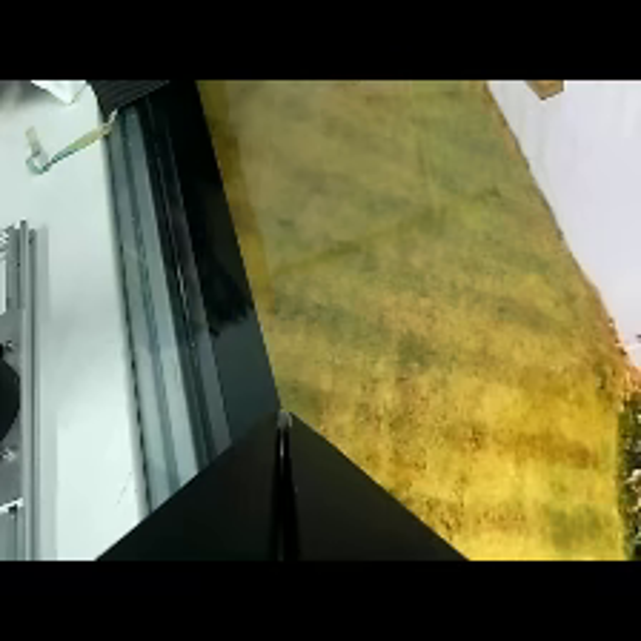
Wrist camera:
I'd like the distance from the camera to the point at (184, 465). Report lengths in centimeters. 46.4
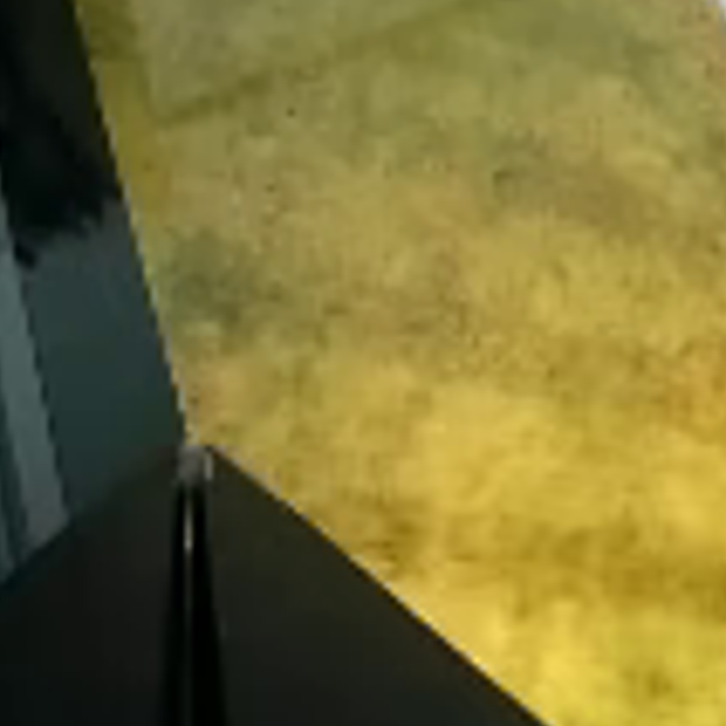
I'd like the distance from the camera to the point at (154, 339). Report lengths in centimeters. 48.3
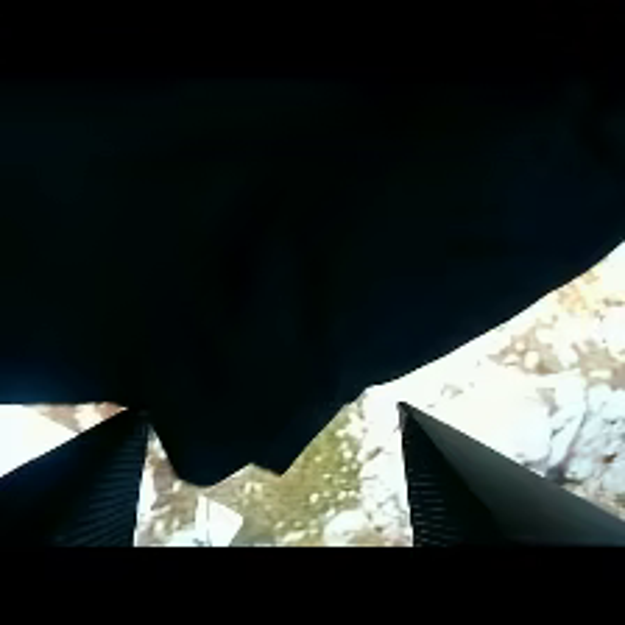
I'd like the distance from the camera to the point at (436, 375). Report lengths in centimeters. 20.6
